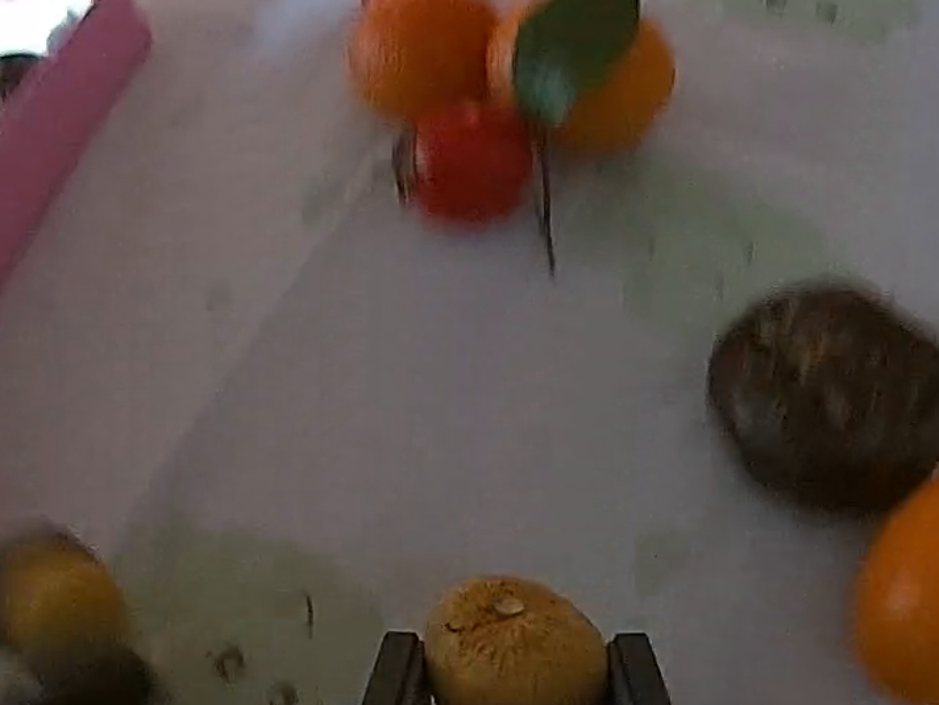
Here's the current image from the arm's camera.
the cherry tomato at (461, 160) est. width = 2.9 cm.
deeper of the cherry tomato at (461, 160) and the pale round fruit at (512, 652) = The cherry tomato.
